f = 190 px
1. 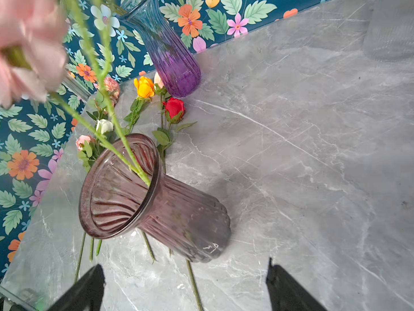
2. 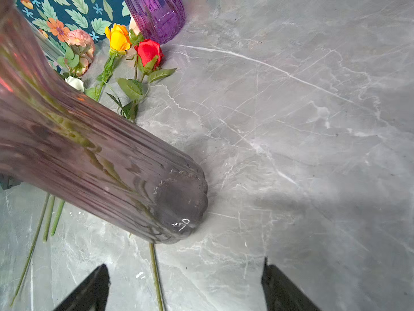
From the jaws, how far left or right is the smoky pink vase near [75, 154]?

left: 6.5 cm

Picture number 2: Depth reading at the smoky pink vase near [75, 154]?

11.7 cm

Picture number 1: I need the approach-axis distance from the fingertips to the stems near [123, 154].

12.7 cm

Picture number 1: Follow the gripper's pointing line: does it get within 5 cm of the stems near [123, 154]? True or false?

false

